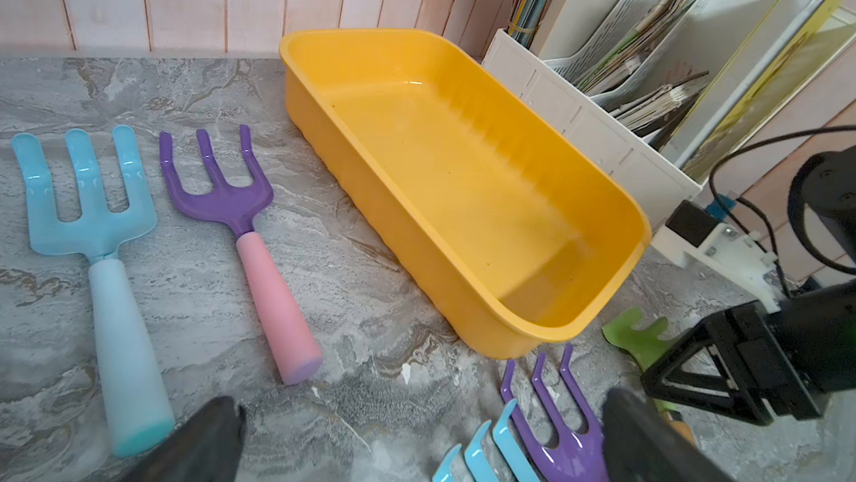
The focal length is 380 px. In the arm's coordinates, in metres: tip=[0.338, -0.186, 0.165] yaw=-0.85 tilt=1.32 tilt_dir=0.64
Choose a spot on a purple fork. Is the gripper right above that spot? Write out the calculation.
Purple fork: at (569, 465)
Going straight down, the gripper lands: below the picture
Offset right in the picture ~ 0.158 m
Offset up in the picture ~ 0.038 m
Picture right, in the arm's axes = (cos(yaw), sin(yaw)) = (cos(-0.85), sin(-0.85)) = (0.660, -0.751)
Picture up, in the arm's axes = (-sin(yaw), cos(yaw)) = (0.751, 0.660)
Move = offset right * picture right + offset up * picture up = 0.158 * (0.660, -0.751) + 0.038 * (0.751, 0.660) = (0.133, -0.094) m
New position = tip + move = (0.338, -0.186) + (0.133, -0.094) = (0.471, -0.280) m
Length of the move = sqrt(0.133**2 + (-0.094)**2) = 0.163 m
Lined up (within 0.02 m)? 0.163 >= 0.02, so no
